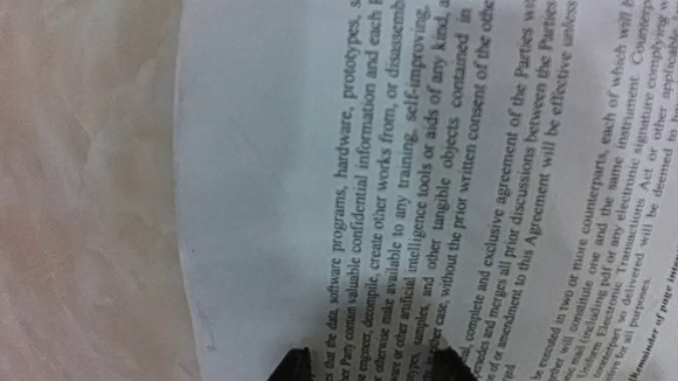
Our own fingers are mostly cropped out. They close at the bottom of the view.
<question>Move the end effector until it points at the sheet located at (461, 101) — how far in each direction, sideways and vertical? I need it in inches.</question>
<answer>0.7 in right, 2.6 in up.</answer>
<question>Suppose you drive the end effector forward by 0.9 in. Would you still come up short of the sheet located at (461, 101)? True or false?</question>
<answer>False.</answer>
